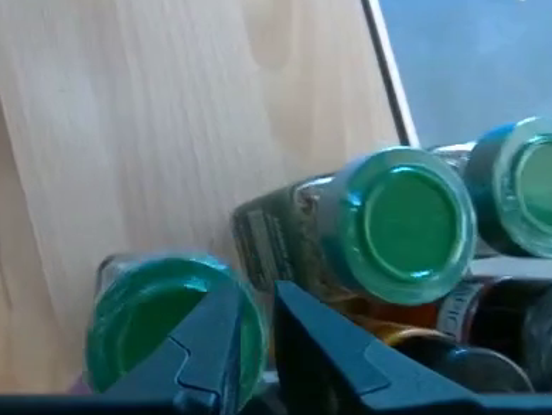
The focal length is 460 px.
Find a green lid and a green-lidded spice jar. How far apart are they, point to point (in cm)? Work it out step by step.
Green lid: pixel (397, 210), depth ≈ 12.6 cm
Green-lidded spice jar: pixel (525, 169), depth ≈ 13.7 cm
Offset in the image plane ≈ 4.6 cm
Depth offset = 13.7 - 12.6 = 1.1 cm
Straight-line distance = √(offset in the image plane² + depth offset²) = √(4.6² + 1.1²) = 4.7 cm
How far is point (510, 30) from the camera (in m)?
1.340
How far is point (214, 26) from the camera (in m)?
0.232
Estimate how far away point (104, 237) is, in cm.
21.1
